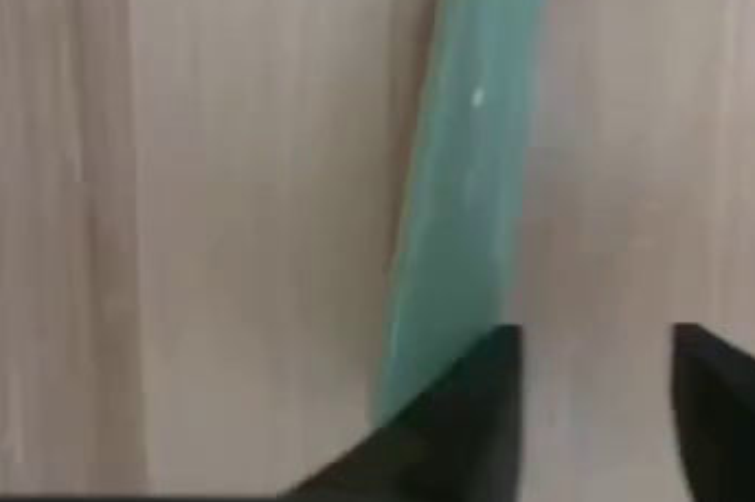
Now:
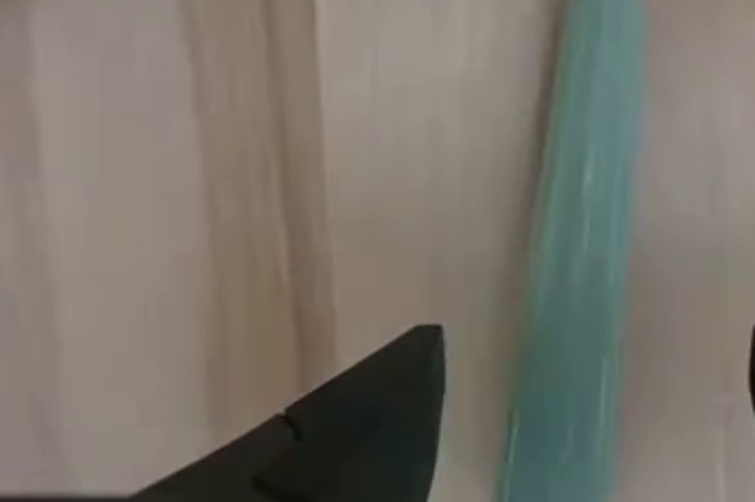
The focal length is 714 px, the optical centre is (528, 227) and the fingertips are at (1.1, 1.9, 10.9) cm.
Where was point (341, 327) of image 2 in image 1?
[143, 260]
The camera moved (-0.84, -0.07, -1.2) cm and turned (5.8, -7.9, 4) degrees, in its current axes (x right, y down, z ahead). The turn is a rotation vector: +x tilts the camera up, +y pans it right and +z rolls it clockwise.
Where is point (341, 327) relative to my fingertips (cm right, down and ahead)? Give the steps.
Match in image 1: (143, 260)
Lens distortion: small
Corrected for the turn = (143, 260) rotated by (-5.8, 7.9, -4) degrees = (264, 351)
Parallax in x = 264 - 341 = -77 px
Pixels from centre = 264 - 528 = -264 px
Depth = (focal length * move right - pixels from centre * move ahead) / parallax = (714 * (-0.84) - (-264) * (-1.2)) / (-77) = (-599.76 - 316.8) / (-77) = -916.56 / (-77) = 11.9 cm
Right of the camera = (x - centre x) * depth / focal length = (341 - 528) * 11.9 / 714 = -3.1 cm
Down from the camera = (y - centre y) * depth / focal length = (327 - 227) * 11.9 / 714 = 1.7 cm
Offset = (right, down, depth) - fingertips = (-3.1, 1.7, 11.9) - (1.1, 1.9, 10.9) = (-4.2, -0.2, 1.0) cm
Is that point where the fingertips would close? maybe
